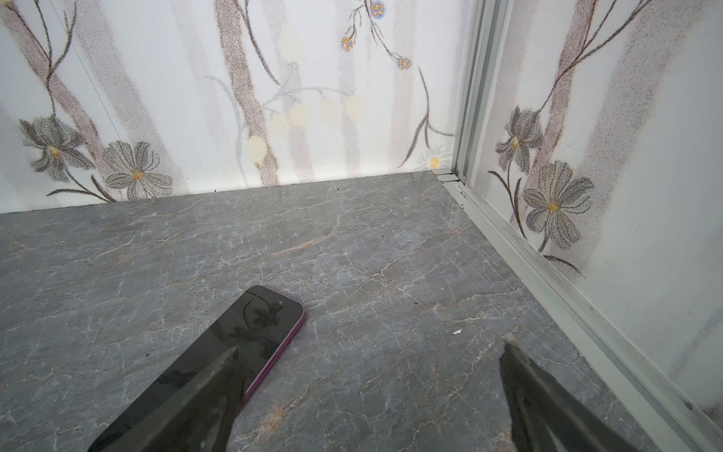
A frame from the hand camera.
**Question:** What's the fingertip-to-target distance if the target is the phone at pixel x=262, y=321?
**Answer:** I estimate 174 mm.

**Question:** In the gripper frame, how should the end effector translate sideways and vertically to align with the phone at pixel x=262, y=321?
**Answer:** Move the gripper 97 mm to the left and 97 mm down.

